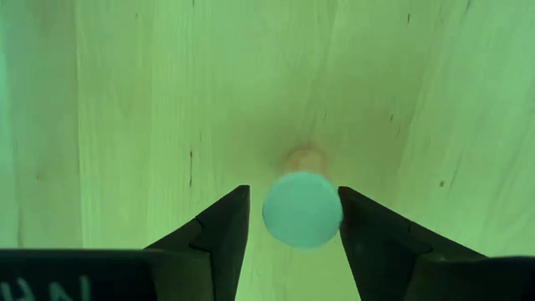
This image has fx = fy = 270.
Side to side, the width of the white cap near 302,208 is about 2.6 centimetres.
